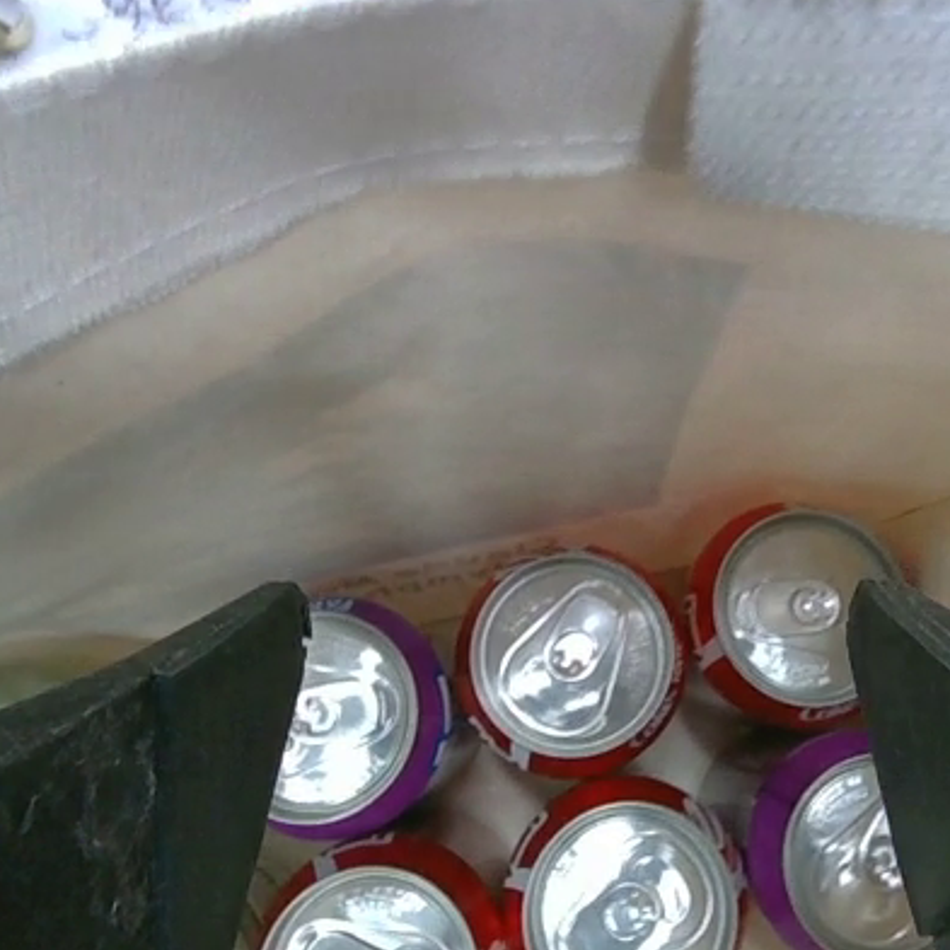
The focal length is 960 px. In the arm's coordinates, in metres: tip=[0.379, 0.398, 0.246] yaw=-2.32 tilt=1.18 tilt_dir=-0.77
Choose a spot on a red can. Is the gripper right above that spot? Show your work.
Red can: at (571, 651)
Going straight down, the gripper lands at: (565, 669)
Error right in the image ≈ 0.002 m
Error up in the image ≈ 0.004 m
Image right, in the arm's axes = (cos(yaw), sin(yaw)) = (cos(-2.32), sin(-2.32)) = (-0.681, -0.732)
Image up, in the arm's axes = (-sin(yaw), cos(yaw)) = (0.732, -0.681)
Move = error right × image right + error up × image up = 0.002 × (-0.681, -0.732) + 0.004 × (0.732, -0.681) = (0.002, -0.004) m
Target = tip + move = (0.379, 0.398) + (0.002, -0.004) = (0.381, 0.394) m
Distance to move = √(0.002² + (-0.004)²) = 0.004 m
Lined up (within 0.02 m)? 0.004 < 0.02, so yes
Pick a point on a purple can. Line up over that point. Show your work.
Purple can: at (378, 736)
Going straight down, the gripper lands at: (565, 669)
Error right in the image ≈ -0.048 m
Error up in the image ≈ -0.017 m
Image right, in the arm's axes = (cos(yaw), sin(yaw)) = (cos(-2.32), sin(-2.32)) = (-0.681, -0.732)
Image up, in the arm's axes = (-sin(yaw), cos(yaw)) = (0.732, -0.681)
Move = error right × image right + error up × image up = -0.048 × (-0.681, -0.732) + (-0.017) × (0.732, -0.681) = (0.020, 0.047) m
Target = tip + move = (0.379, 0.398) + (0.020, 0.047) = (0.399, 0.445) m
Distance to move = √(0.020² + 0.047²) = 0.051 m
Lined up before the move (within 0.02 m)? 0.051 ≥ 0.02, so no
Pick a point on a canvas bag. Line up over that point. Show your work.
Canvas bag: at (387, 293)
Going straight down, the gripper lands at: (565, 669)
Error right in the image ≈ -0.028 m
Error up in the image ≈ 0.037 m
Image right, in the arm's axes = (cos(yaw), sin(yaw)) = (cos(-2.32), sin(-2.32)) = (-0.681, -0.732)
Image up, in the arm's axes = (-sin(yaw), cos(yaw)) = (0.732, -0.681)
Move = error right × image right + error up × image up = -0.028 × (-0.681, -0.732) + 0.037 × (0.732, -0.681) = (0.046, -0.005) m
Target = tip + move = (0.379, 0.398) + (0.046, -0.005) = (0.425, 0.393) m
Distance to move = √(0.046² + (-0.005)²) = 0.046 m
Lined up before the move (within 0.02 m)? 0.046 ≥ 0.02, so no
